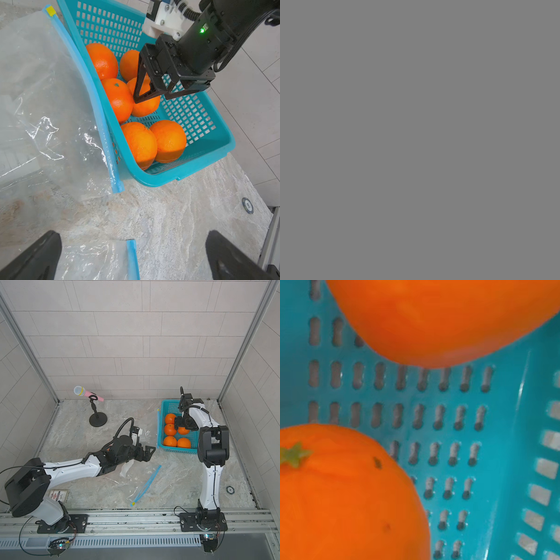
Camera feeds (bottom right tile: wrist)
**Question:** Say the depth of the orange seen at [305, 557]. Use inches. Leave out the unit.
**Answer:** 2.7

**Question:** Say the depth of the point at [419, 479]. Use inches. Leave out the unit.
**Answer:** 6.2

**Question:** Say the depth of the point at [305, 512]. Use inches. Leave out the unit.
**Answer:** 2.9

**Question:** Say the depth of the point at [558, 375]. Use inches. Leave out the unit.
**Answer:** 6.0

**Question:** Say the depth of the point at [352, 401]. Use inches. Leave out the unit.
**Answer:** 5.4

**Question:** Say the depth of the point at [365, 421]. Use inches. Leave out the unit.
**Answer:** 5.6

